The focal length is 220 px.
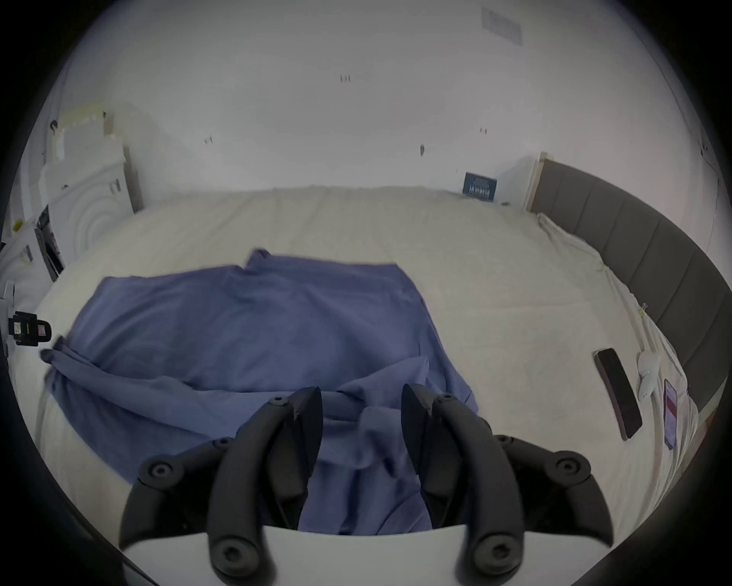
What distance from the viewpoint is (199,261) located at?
0.317 meters

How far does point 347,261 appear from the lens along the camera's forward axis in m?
0.336

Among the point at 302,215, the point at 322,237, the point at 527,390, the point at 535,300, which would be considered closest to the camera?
the point at 527,390

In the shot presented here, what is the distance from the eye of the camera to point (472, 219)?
1.843ft

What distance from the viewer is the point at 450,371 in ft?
0.588

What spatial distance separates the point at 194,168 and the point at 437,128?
1166 mm

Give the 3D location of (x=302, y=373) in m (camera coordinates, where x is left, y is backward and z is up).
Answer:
(0.059, -0.186, -0.074)

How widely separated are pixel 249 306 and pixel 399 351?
17.8cm

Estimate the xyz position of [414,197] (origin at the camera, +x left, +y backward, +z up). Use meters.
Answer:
(-0.169, -0.695, 0.331)

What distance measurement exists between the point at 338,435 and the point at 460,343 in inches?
6.34

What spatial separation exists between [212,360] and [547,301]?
1.609 ft

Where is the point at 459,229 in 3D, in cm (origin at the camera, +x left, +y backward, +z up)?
(-22.9, -48.7, 15.8)

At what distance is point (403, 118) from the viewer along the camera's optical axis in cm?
69.4

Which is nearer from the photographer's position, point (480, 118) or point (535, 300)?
point (535, 300)

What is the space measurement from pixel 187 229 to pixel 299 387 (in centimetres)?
54.0

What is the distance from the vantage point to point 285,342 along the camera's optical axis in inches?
8.14

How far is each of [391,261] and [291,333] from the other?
0.199 metres

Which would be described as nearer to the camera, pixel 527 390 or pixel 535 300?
pixel 527 390

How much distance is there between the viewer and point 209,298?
0.239m

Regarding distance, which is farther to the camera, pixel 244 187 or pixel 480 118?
pixel 244 187

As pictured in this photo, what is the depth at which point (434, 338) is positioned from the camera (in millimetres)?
209

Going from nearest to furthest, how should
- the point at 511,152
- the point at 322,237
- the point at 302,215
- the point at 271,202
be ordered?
1. the point at 322,237
2. the point at 302,215
3. the point at 271,202
4. the point at 511,152

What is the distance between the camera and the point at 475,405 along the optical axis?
0.165 metres
